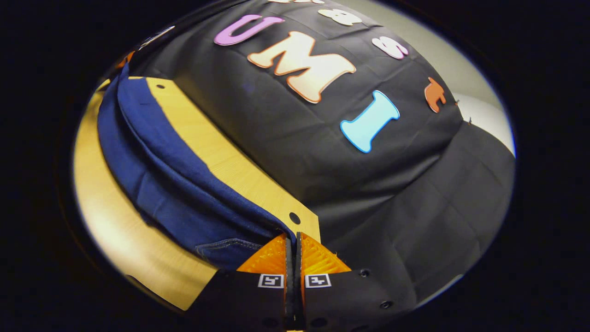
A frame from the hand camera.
Of the surface at [327, 109] and the surface at [352, 249], the one farther from the camera is the surface at [352, 249].
The estimated depth of the surface at [233, 171] from the camera is 0.418 metres.
From the viewpoint of this photo, the surface at [380, 153] is 0.504 metres away.
The distance between the lens and the surface at [255, 79] is 0.385 metres.
